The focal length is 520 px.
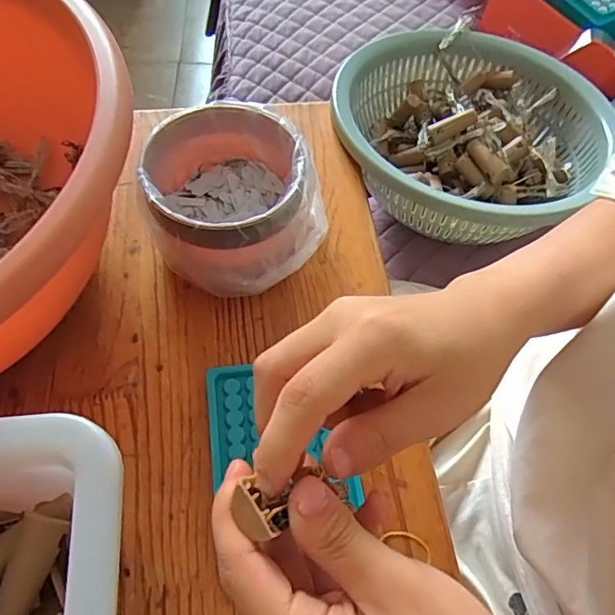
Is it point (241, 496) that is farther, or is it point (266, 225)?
point (266, 225)

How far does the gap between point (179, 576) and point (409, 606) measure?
200 mm

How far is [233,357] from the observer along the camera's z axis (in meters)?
0.383

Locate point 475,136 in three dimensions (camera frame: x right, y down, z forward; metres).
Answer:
(0.177, -0.181, 0.550)

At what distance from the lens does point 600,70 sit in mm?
603

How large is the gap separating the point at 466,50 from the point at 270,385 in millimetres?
548

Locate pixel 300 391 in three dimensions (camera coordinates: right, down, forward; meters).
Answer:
(-0.002, 0.029, 0.176)

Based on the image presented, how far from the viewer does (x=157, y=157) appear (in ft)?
1.271

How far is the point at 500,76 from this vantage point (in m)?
0.592

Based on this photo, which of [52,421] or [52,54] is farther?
[52,54]

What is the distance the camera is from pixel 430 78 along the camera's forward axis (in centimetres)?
61.8

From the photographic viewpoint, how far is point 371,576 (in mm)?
166

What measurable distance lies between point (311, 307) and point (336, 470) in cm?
23.4

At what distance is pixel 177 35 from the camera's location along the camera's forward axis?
1.436 m

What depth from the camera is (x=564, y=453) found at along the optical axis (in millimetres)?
278

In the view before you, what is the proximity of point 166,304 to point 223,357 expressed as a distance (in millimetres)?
65

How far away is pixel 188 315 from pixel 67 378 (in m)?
0.096

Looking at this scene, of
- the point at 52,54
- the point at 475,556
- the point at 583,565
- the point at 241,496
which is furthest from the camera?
the point at 52,54

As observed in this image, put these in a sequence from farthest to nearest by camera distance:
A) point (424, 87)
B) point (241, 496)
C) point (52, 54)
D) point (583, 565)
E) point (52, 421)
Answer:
point (424, 87)
point (52, 54)
point (583, 565)
point (52, 421)
point (241, 496)

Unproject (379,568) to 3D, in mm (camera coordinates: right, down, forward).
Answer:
(23, 84, 168)

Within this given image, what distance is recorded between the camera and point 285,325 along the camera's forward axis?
40.6 cm

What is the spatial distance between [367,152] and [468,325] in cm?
31.6
